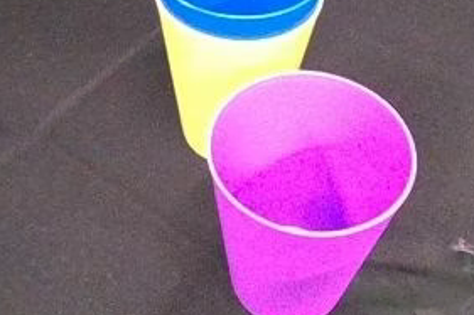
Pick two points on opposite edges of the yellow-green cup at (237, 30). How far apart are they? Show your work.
Physical span ≈ 6.0 cm
Opposite edges: (164, 45), (321, 13)
Apparent span = √((321 − 164)² + (45 − 13)²) = 160 px
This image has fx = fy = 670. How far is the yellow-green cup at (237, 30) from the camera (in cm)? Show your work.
Depth = focal length × physical span / apparent span = 670 × 6.0 / 160 = 25.1 cm
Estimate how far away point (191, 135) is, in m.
0.292
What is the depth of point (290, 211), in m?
0.269
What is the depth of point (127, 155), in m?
0.298
